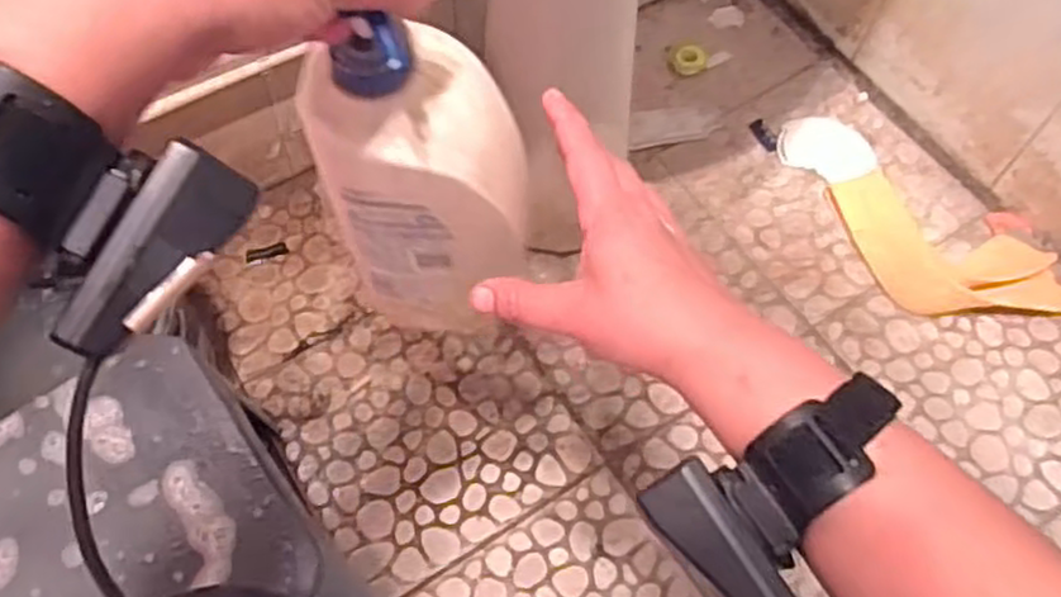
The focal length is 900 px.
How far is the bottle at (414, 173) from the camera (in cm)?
45.9
